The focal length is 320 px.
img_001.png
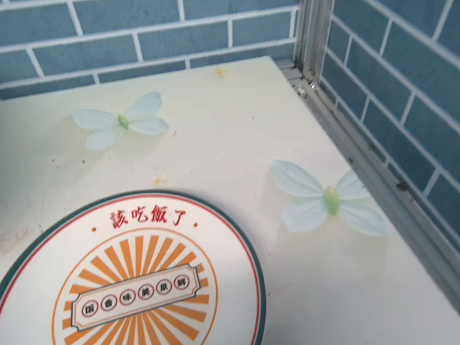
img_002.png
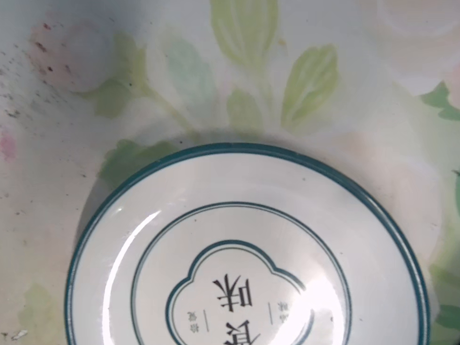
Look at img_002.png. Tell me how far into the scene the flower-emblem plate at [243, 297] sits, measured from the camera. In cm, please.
Approx. 16.9 centimeters

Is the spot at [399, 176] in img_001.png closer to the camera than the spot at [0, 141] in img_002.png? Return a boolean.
False

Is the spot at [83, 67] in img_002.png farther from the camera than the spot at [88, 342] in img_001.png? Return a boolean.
False

